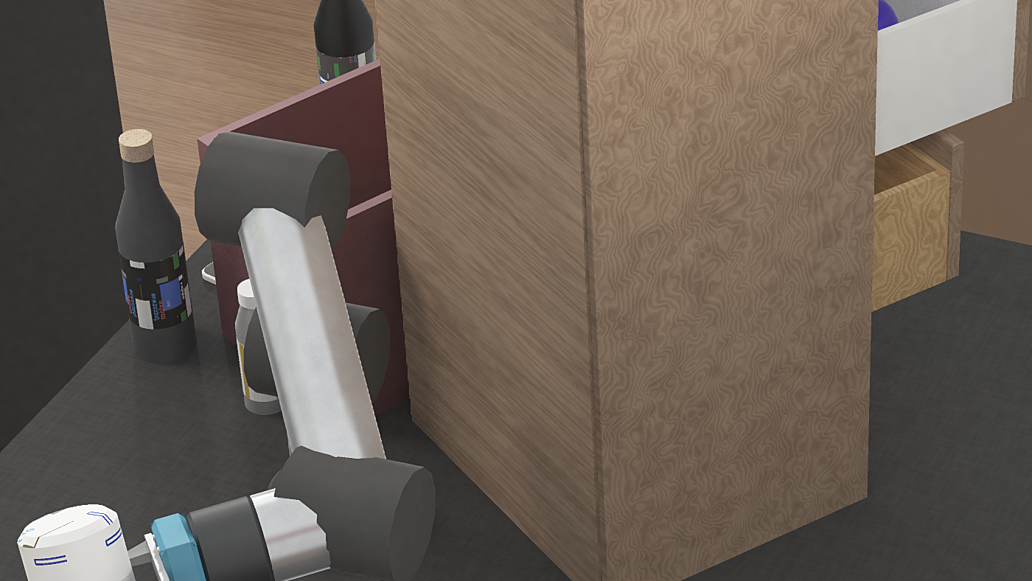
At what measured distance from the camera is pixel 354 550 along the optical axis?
216.4 centimetres

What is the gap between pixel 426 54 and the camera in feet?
7.900

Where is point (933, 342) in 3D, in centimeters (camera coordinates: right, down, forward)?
(38.7, 4.8, 276.6)

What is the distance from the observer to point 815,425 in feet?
8.216

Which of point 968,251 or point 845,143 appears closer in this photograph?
point 845,143

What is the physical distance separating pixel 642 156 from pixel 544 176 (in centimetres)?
8.6

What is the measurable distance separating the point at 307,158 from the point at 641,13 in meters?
0.303

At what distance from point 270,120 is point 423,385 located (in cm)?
29.2

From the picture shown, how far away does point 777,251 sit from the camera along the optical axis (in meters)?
2.379

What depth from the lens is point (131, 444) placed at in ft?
8.857

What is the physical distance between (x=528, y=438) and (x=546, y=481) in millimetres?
39

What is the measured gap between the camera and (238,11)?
16.058ft

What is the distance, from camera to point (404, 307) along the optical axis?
103.66 inches

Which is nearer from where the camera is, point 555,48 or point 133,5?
point 555,48

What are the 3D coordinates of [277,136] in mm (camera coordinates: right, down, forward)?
(-220, -142, 2753)

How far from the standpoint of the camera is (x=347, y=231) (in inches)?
102.10
